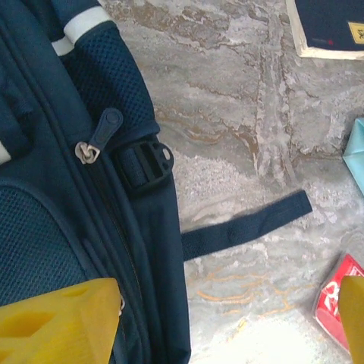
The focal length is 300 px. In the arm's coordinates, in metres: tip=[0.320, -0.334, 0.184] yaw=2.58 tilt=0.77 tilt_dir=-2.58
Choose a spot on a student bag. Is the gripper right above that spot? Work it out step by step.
Student bag: pixel (45, 188)
Where the gripper would land: (161, 272)
Offset right in the image: about -0.071 m
Offset up in the image: about 0.047 m
Image right, in the arm's axes = (cos(yaw), sin(yaw)) = (cos(2.58), sin(2.58)) = (-0.846, 0.533)
Image up, in the arm's axes = (-sin(yaw), cos(yaw)) = (-0.533, -0.846)
Move = offset right * image right + offset up * image up = -0.071 * (-0.846, 0.533) + 0.047 * (-0.533, -0.846) = (0.035, -0.078) m
New position = tip + move = (0.320, -0.334) + (0.035, -0.078) = (0.355, -0.412) m
Distance to move = sqrt(0.035^2 + (-0.078)^2) = 0.085 m
Lined up (within 0.02 m)? 0.085 >= 0.02, so no
